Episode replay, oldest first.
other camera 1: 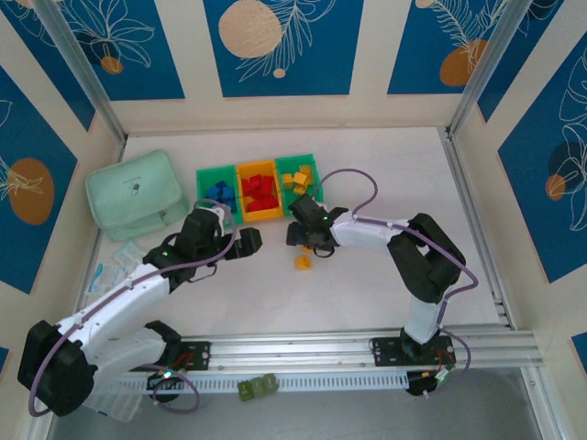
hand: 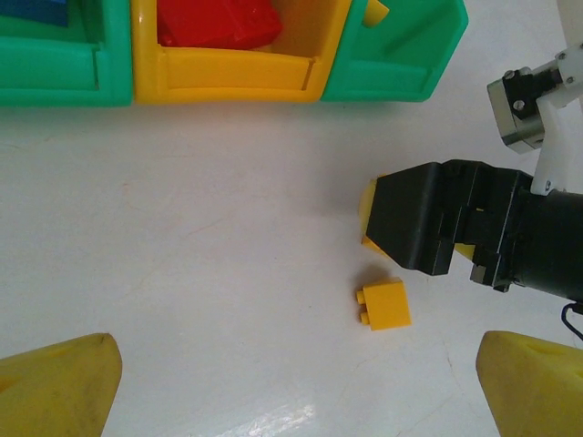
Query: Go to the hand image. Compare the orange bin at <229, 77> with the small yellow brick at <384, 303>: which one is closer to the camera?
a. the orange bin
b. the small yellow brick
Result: a
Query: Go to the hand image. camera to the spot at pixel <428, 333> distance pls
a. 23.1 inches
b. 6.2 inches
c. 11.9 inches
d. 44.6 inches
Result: c
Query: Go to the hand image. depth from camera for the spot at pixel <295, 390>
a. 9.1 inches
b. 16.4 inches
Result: a
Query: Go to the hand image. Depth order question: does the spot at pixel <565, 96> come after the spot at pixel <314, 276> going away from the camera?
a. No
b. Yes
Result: a
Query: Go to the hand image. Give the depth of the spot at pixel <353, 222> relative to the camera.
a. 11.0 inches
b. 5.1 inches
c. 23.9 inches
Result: a
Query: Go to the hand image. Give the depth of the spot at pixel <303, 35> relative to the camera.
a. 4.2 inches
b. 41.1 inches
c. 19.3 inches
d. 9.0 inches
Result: d
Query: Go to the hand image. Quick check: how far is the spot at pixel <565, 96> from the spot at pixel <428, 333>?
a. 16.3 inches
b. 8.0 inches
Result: b
